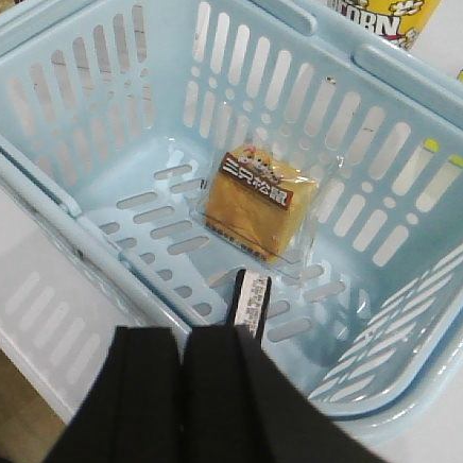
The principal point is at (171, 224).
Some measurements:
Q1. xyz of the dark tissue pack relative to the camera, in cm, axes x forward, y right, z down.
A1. (37.1, 5.7, 5.1)

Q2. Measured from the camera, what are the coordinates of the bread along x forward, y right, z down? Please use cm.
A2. (40.6, 6.8, -1.6)

